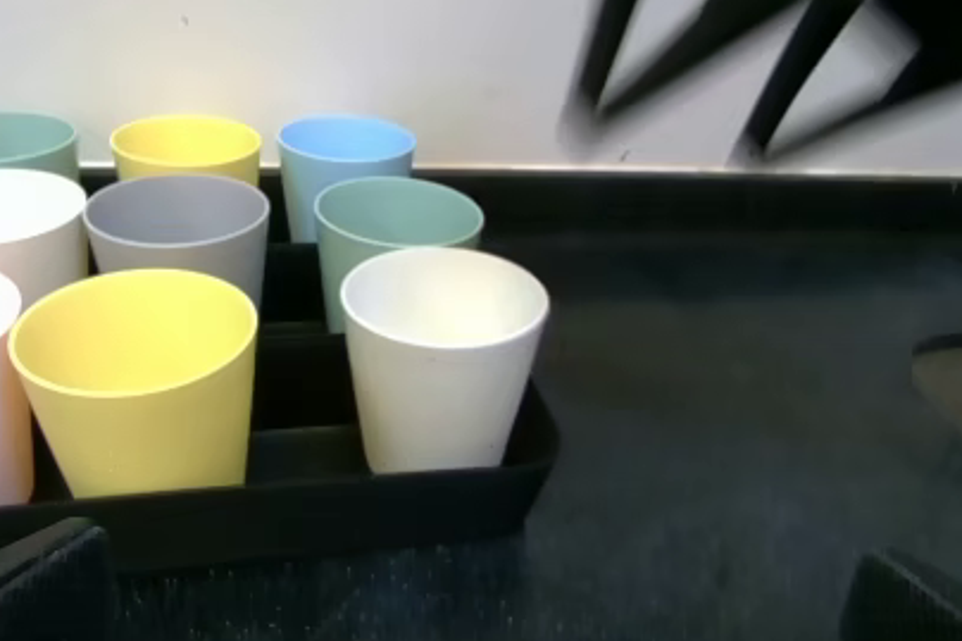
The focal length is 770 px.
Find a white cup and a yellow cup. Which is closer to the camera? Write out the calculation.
White cup: at (446, 308), depth ≈ 31.6 cm
Yellow cup: at (134, 344), depth ≈ 28.1 cm
Compare the depths: 28.1 < 31.6
Closer to the camera: yellow cup
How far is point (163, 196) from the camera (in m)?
0.363
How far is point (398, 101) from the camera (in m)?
0.473
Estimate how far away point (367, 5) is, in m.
0.438
